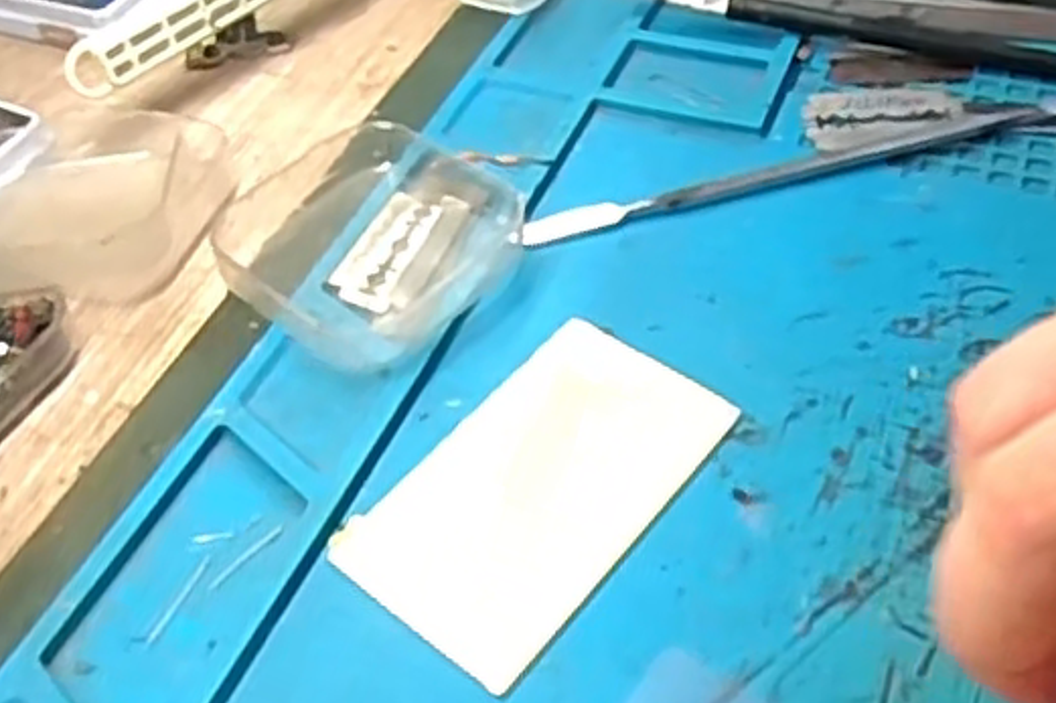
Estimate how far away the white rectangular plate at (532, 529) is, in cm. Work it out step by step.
Edge pixels: (643, 353), (409, 630)
Real size ≈ 7.4 cm
Size in the image = √((643 − 409)² + (630 − 353)²) = 363 px
Focal length ≈ 1180 px
Depth = focal length × real size ÷ size in the image = 1180 × 7.4 ÷ 363 = 24.1 cm
